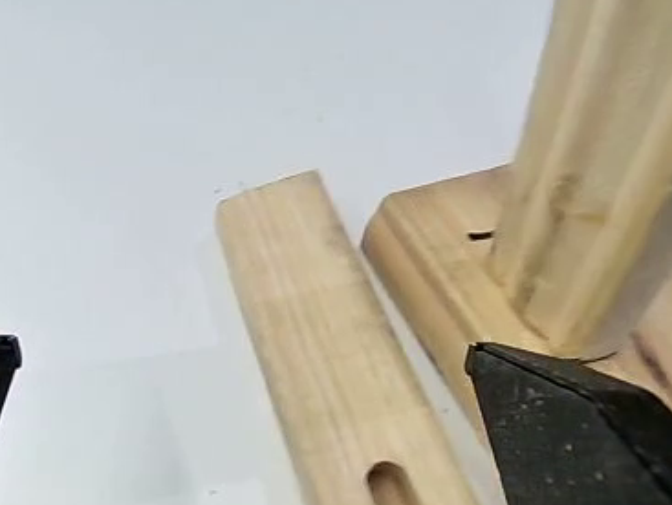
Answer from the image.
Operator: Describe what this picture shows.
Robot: Pale wooden pieces, one with a rounded slot and another standing upright on a wooden block, are on a white surface, with black gripper fingers at the edges.
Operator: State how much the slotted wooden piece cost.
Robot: I can't tell its cost from a photo.
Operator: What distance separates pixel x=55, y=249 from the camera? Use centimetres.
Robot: 17.3
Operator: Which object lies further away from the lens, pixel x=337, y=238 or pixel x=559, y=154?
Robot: pixel x=337, y=238
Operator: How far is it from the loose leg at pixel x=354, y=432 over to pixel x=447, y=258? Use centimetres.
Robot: 6.1
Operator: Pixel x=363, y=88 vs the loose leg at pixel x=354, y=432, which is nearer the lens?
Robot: loose leg at pixel x=354, y=432
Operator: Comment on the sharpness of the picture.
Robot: Somewhat soft and slightly blurry.
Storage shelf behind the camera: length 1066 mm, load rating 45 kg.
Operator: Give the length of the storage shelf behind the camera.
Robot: The storage shelf is 1066 mm long.
